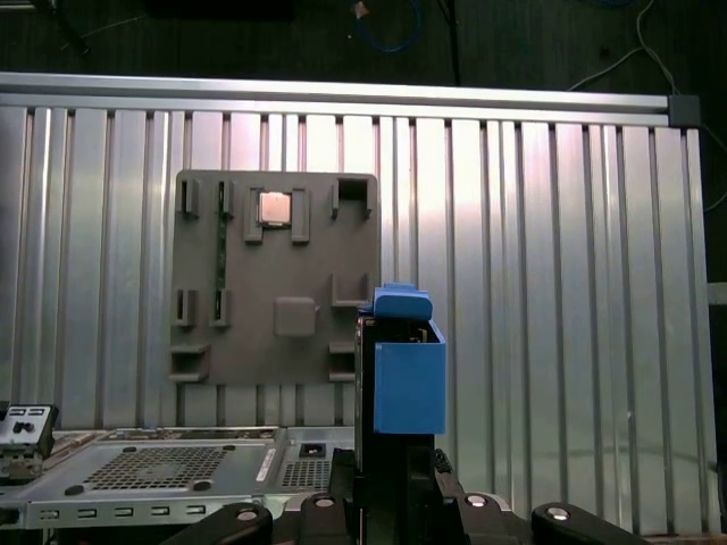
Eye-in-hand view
From the viewpoint of this photo, point [91, 33] is 127 cm away.
The distance from the camera to point [319, 207] comes out to 46 cm.
The picture puts point [631, 182] at a depth of 50 cm.
With point [339, 206] set to zero depth, point [652, 34] sits at 95 cm.
In camera coordinates, point [108, 343] has a depth of 45 cm.
Measured from the camera, point [690, 527] is 48 cm away.
